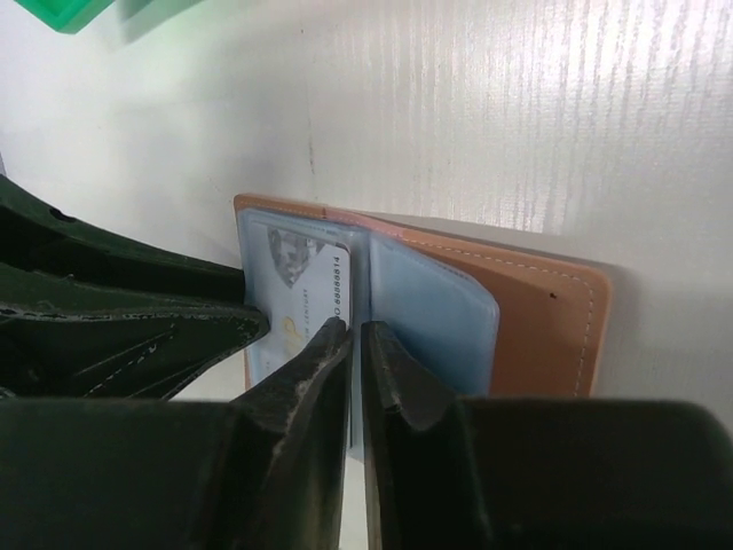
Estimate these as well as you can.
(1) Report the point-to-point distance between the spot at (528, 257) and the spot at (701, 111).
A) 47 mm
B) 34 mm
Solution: A) 47 mm
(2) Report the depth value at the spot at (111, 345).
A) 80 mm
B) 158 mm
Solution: B) 158 mm
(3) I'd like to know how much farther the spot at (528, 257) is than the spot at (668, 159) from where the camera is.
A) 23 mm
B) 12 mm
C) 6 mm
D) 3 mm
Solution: A) 23 mm
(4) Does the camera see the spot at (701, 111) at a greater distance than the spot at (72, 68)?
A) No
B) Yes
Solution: A) No
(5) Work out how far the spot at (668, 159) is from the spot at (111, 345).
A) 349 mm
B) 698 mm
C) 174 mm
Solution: C) 174 mm
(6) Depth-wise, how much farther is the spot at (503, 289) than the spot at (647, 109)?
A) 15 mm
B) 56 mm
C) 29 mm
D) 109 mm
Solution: C) 29 mm
